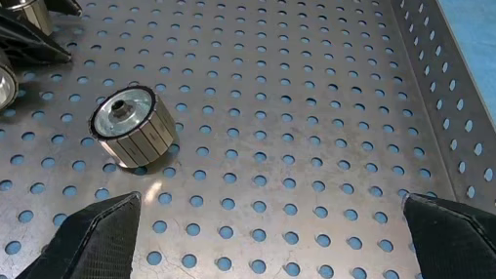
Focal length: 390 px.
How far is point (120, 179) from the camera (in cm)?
18.5
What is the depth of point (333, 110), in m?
0.22
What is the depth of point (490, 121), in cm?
19.1
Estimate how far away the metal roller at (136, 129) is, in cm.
19.0
